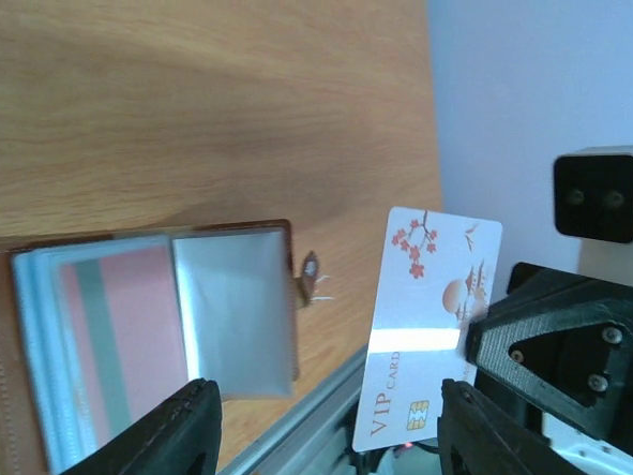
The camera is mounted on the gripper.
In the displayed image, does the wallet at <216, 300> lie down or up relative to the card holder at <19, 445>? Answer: Up
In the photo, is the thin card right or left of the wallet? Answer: Right
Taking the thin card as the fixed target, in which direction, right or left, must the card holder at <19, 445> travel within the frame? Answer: Right
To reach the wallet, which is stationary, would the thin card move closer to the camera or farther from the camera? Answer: Farther
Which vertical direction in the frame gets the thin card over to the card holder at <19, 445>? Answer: Down
